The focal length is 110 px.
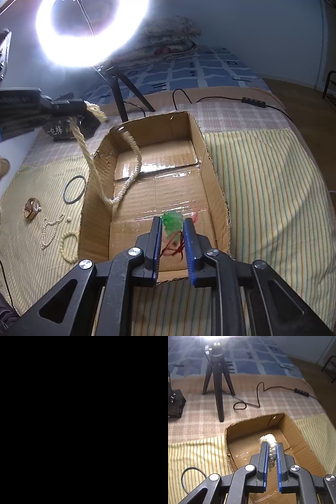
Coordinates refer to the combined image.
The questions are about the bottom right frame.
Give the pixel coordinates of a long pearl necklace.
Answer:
[270,449]

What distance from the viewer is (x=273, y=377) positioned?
1.586 ft

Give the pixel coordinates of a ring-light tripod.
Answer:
(217, 388)

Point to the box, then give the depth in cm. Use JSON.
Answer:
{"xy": [301, 436], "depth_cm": 26.0}

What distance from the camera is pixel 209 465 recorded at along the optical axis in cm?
24.1

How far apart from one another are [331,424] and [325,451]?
0.443ft

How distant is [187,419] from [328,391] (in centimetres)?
151.9

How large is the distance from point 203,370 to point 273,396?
33.1 centimetres

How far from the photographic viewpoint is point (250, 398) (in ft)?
1.26

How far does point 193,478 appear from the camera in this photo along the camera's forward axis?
0.21m

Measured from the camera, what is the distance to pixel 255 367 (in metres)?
0.54

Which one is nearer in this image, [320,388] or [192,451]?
[192,451]

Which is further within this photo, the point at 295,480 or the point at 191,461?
the point at 191,461

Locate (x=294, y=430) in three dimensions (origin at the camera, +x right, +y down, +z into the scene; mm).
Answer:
(107, 27, 276)

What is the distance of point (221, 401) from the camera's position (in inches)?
11.59

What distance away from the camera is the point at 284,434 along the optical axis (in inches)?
12.18

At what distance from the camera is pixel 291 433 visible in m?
0.29

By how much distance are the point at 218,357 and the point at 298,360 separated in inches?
67.64

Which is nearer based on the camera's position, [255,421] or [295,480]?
[295,480]

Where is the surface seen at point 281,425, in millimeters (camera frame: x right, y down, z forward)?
(82, 15, 312)
